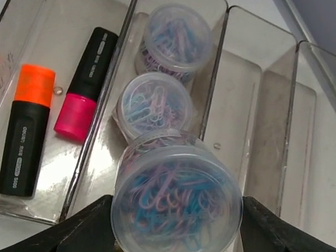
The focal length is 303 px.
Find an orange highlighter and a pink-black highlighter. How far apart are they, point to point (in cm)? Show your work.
Orange highlighter: at (27, 130), depth ≈ 23.3 cm
Pink-black highlighter: at (87, 83), depth ≈ 25.5 cm
Offset in the image plane ≈ 5.7 cm
Depth offset = 25.5 - 23.3 = 2.2 cm
Straight-line distance = sqrt(offset in the image plane^2 + depth offset^2) = sqrt(5.7^2 + 2.2^2) = 6.1 cm
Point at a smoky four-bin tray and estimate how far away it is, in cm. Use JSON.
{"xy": [281, 134], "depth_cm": 27.7}
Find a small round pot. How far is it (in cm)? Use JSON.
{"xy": [177, 206], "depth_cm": 13.7}
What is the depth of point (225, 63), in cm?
33.3
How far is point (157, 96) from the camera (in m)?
0.239
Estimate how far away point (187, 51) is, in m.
0.258
